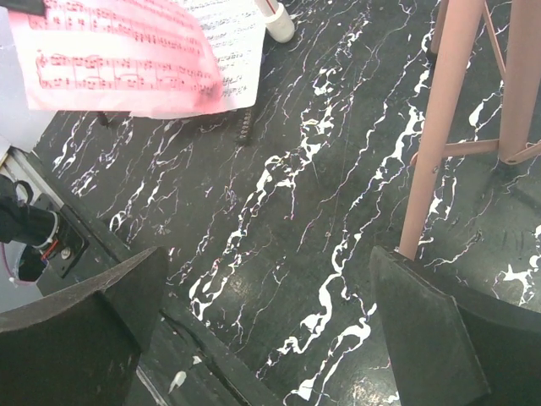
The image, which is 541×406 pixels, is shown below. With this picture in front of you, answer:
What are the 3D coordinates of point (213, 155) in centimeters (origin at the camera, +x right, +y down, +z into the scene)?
(-7.9, -6.6, 51.2)

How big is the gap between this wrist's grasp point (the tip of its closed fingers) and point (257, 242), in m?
0.280

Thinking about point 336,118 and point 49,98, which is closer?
point 49,98

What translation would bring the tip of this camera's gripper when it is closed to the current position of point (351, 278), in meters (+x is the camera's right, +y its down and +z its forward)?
(0.081, 0.054, 0.212)

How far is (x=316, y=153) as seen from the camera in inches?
17.06

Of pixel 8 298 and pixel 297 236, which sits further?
pixel 8 298

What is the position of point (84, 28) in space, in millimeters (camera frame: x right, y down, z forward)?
(-180, -169, 354)

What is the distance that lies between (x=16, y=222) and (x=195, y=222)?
11.28 inches

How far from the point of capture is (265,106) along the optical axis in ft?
1.639

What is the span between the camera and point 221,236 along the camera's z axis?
45.6 cm

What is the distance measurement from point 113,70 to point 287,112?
210 millimetres

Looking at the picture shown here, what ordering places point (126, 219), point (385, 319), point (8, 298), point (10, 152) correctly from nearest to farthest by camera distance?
point (385, 319) < point (126, 219) < point (8, 298) < point (10, 152)

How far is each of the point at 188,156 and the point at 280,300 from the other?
0.261m

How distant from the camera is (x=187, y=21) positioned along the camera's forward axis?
45.4cm

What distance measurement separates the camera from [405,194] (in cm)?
36.6

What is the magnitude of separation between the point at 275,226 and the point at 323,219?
0.193 feet

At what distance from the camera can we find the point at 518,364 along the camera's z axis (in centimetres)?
6.0

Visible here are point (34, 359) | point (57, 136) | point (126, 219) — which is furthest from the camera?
point (57, 136)

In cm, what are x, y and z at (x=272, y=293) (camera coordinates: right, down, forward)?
(0.2, 9.8, 39.6)

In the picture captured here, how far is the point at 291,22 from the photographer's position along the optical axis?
50.0cm

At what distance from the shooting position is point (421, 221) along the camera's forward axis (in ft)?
0.826

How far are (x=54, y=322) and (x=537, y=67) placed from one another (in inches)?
10.50

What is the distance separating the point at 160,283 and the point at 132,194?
1.516 ft

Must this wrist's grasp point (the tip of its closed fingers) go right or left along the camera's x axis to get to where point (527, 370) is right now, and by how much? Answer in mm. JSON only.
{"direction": "right", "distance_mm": 42}

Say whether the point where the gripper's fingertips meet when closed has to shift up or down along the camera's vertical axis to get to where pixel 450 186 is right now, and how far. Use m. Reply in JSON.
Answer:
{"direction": "up", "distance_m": 0.036}

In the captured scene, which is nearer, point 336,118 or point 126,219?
point 336,118

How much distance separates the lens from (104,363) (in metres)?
0.093
